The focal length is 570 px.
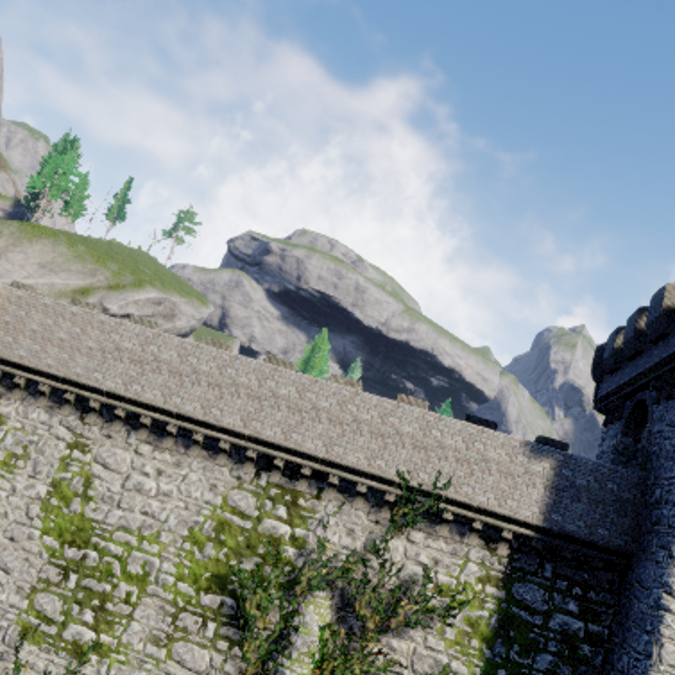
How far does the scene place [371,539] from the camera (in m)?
18.6

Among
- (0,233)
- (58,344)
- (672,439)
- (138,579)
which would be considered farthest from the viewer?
(0,233)

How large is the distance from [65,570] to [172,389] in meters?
6.89

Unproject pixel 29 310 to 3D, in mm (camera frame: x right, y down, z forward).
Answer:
(-11120, -894, 22671)

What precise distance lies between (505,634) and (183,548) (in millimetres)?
10986

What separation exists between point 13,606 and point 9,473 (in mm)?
4399

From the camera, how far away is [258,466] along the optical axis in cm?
2021

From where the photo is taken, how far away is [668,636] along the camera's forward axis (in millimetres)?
14129

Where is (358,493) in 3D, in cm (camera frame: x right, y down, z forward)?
(81, 531, 1918)

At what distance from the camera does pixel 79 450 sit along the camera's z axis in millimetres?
21366

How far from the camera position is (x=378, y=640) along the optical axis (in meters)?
18.0

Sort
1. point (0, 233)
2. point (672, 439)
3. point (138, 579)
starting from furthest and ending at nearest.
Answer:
point (0, 233)
point (138, 579)
point (672, 439)

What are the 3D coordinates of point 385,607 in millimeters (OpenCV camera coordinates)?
(1636, 8831, 18244)

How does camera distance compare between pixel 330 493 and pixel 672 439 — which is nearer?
pixel 672 439

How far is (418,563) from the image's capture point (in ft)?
60.5

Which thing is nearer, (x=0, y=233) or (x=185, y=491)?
(x=185, y=491)

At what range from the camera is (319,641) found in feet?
58.5

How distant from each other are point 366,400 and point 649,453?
9.84 meters

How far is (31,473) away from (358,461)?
11.6m

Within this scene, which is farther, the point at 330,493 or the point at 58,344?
the point at 58,344

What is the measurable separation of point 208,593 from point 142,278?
53.7 metres

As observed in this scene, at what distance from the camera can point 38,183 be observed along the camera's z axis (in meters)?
74.1

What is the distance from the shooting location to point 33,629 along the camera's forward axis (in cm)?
1937
